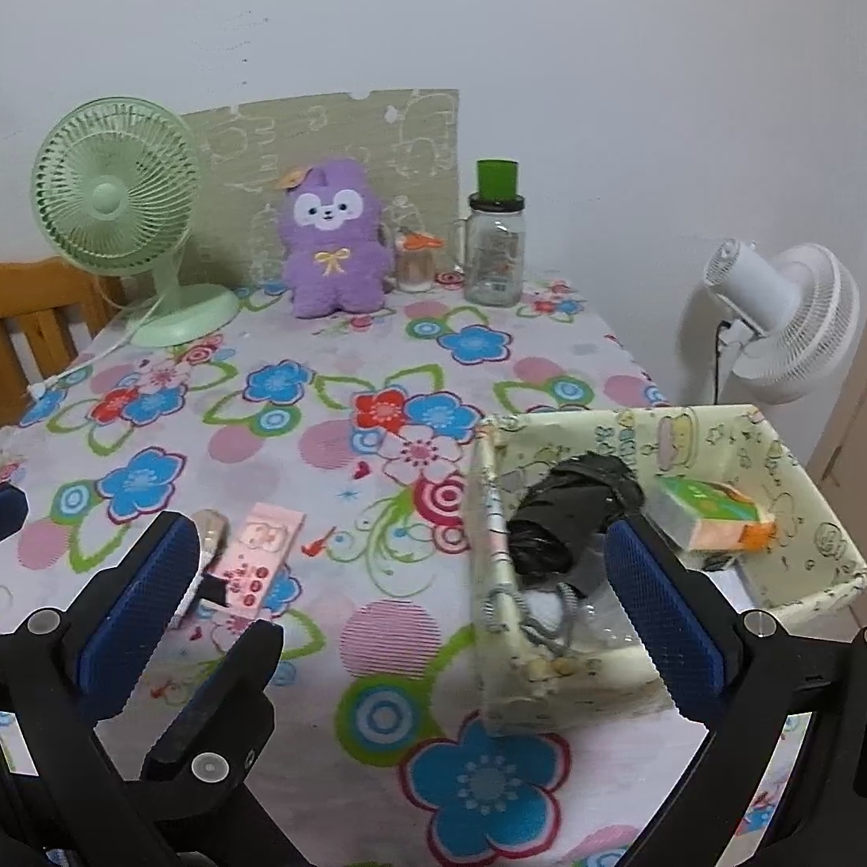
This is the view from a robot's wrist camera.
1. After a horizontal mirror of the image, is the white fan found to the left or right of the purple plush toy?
left
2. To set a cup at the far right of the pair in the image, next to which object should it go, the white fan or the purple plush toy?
the white fan
